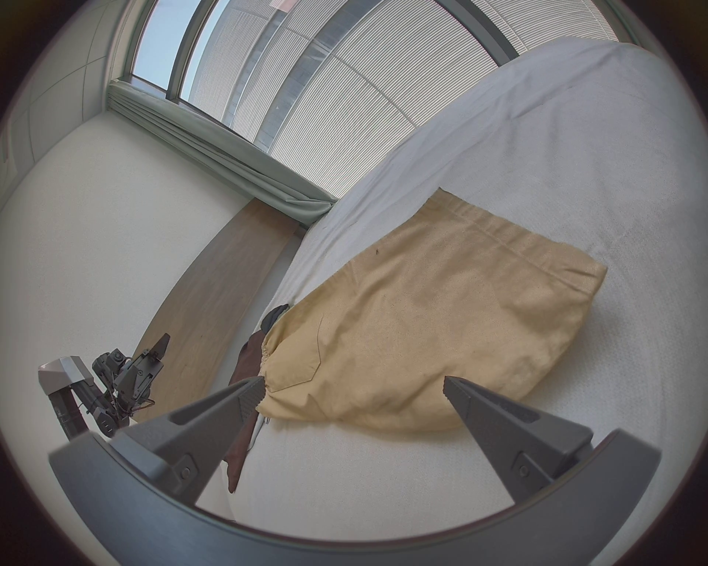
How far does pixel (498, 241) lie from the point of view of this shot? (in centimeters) 14.6cm.
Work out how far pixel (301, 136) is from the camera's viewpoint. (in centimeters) 96.8cm.
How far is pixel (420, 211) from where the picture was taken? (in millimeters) 263mm.
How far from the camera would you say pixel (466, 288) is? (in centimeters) 15.6cm.
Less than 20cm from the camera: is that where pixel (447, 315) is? Yes.
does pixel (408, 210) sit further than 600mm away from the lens No.
